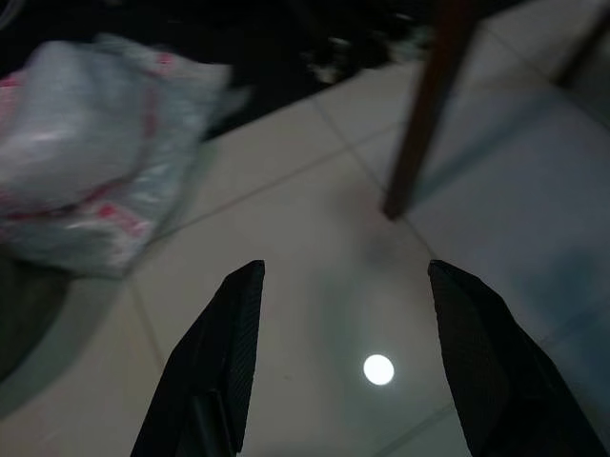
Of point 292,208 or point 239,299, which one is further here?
point 292,208

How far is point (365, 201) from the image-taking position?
0.861m

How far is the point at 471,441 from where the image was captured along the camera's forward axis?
0.271 ft

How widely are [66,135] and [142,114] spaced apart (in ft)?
0.567

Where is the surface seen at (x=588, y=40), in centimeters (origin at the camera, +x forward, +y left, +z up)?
(88.1, -64.7, 41.5)

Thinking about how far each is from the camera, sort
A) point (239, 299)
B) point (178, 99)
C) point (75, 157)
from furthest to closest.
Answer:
point (178, 99) → point (75, 157) → point (239, 299)

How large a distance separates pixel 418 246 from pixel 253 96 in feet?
1.810

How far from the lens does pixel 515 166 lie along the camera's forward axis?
2.908ft

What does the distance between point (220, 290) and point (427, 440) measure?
26.09 inches

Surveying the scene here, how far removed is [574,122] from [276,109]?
0.739m

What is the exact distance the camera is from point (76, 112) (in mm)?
632

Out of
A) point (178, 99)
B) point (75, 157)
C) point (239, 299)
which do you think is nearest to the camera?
point (239, 299)

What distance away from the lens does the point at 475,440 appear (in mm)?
81

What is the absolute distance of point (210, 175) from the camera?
0.903 m

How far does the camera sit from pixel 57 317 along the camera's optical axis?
2.575ft

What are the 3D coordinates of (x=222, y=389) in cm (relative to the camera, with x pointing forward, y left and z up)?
(6.9, 1.5, -3.0)

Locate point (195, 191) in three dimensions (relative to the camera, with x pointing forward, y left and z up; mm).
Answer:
(882, 251, 70)

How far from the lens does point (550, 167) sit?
0.884 metres

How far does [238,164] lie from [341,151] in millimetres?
247

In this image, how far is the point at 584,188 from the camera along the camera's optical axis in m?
0.857

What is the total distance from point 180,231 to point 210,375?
81.3 centimetres

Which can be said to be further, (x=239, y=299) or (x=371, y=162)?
(x=371, y=162)
